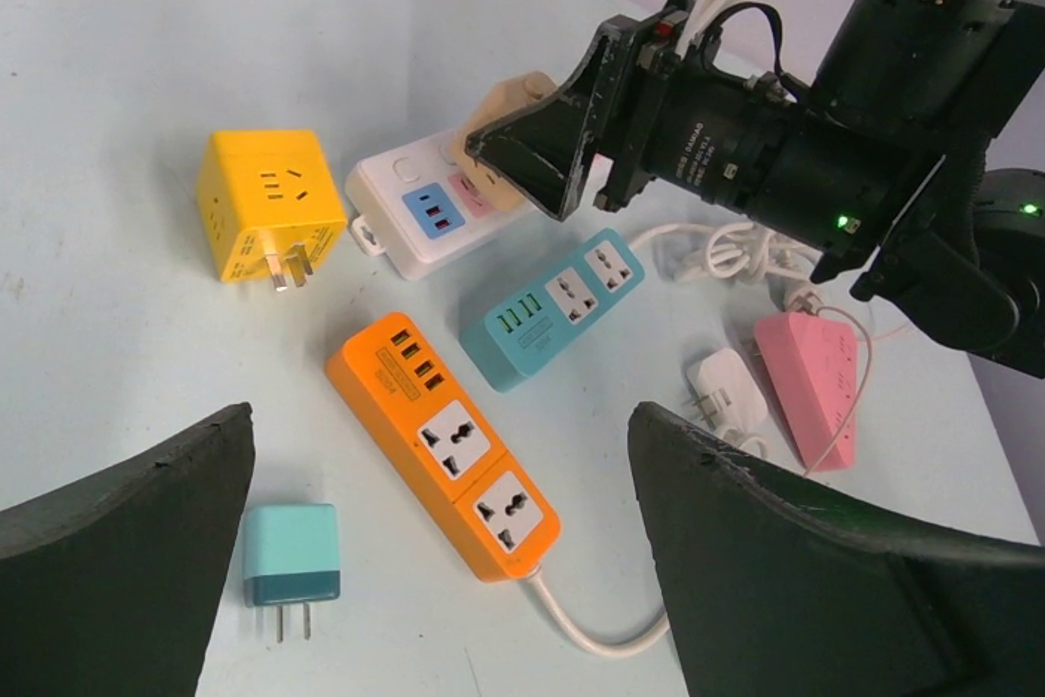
(1) Using the usual image convention with the origin at the top-left corner, which has a smaller row index: the teal power strip at (550,306) or the orange power strip at (443,445)?
Solution: The teal power strip.
(2) If a sheet were pulled sideways across the picture so it covered the yellow cube adapter before the teal power strip at (550,306), which side would it come from, right or left?
Solution: Left.
(3) Does moving the small teal plug at (290,553) rightward, as the camera sees it, eat into the gap between it and the beige plug at (507,97)?
Solution: Yes.
(4) Compared with the spot now at the image centre, does the yellow cube adapter slip out of the picture earlier or later when the camera turns left?
Solution: Later.
